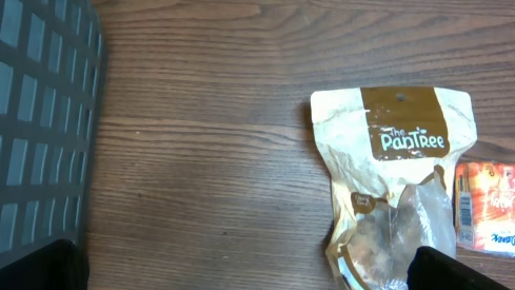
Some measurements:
**Question:** From the camera's view, which side of the orange packet at (494, 206) should I push, right or left, to slide it toward the Pantree pouch at (394, 133)?
**Answer:** right

**Question:** With x growing to the right, is centre_x minus the Pantree pouch at (394, 133)'s x greater than zero?
**Answer:** no

**Question:** If the image were displayed upside down on a monitor, which of the Pantree pouch at (394, 133) or the orange packet at (494, 206) would a viewer see further down the screen?
**Answer:** the Pantree pouch

